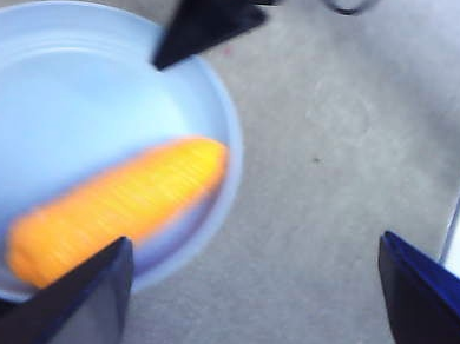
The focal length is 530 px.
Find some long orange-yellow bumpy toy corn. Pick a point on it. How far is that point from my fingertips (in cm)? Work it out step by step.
Where the fingertips would meet: pixel (262, 249), depth ≈ 12.3 cm
Long orange-yellow bumpy toy corn: pixel (132, 199), depth ≈ 34.7 cm
Forward = object depth - fingertip depth = 34.7 - 12.3 = 22.4 cm
Right of the fingertips ≈ -8.2 cm
Down from the fingertips ≈ 2.2 cm
Total distance = √(forward² + right² + down²) = √(22.4² + (-8.2)² + 2.2²) = 24.0 cm
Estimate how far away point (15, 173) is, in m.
0.362
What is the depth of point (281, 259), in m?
0.417
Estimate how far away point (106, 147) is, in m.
0.400
